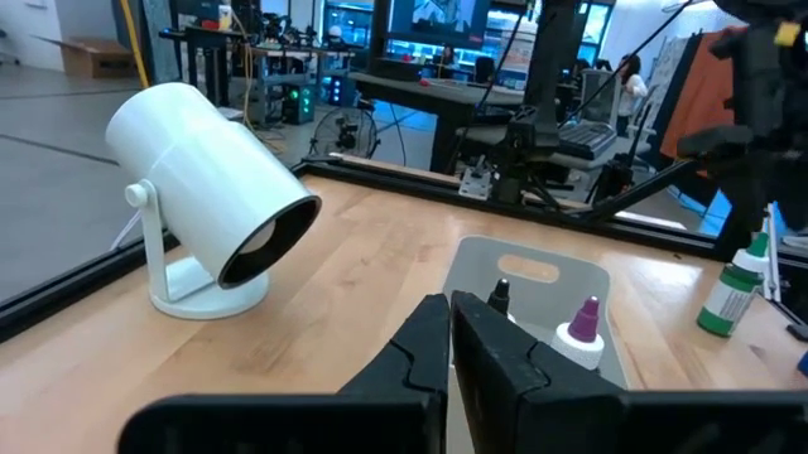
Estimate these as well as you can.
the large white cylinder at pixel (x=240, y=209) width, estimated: 96mm
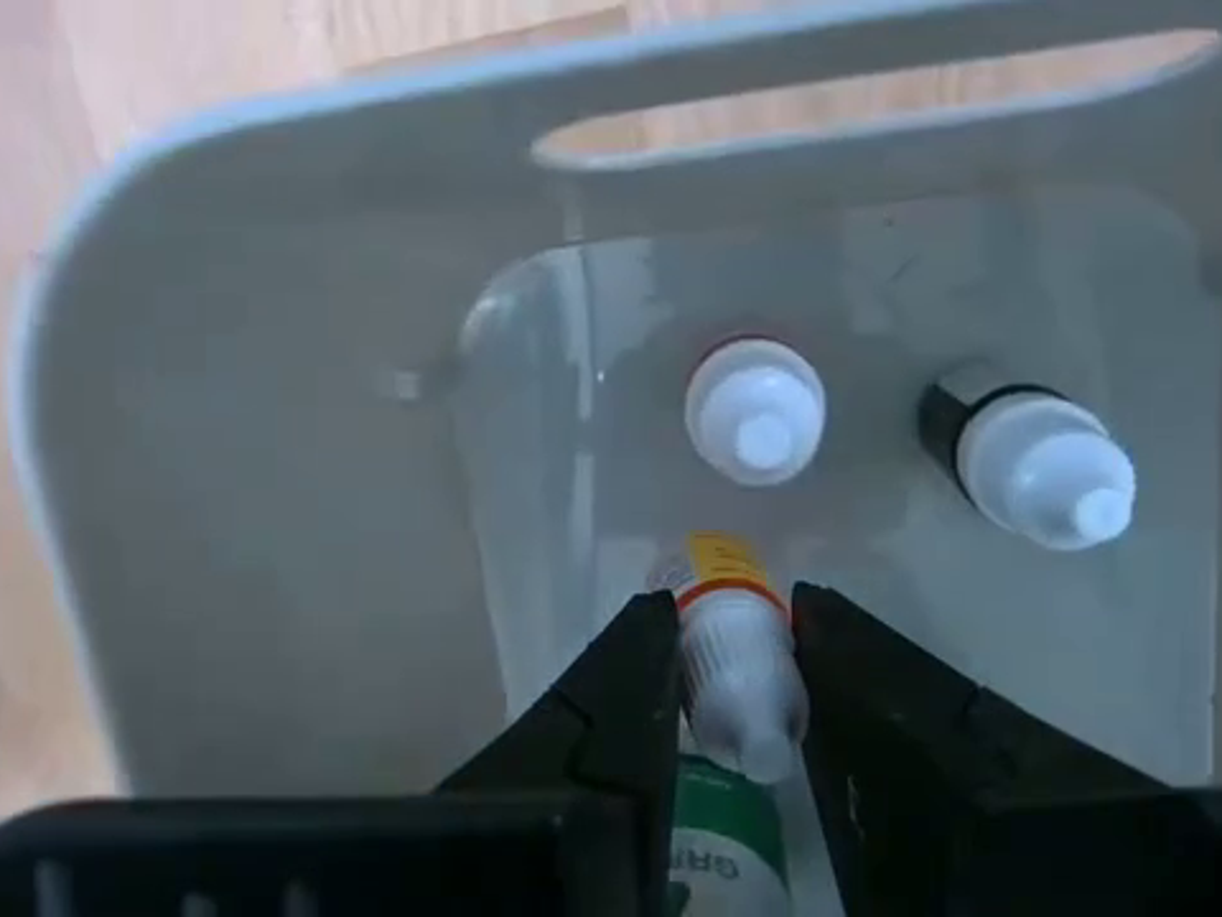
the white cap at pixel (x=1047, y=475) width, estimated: 23mm
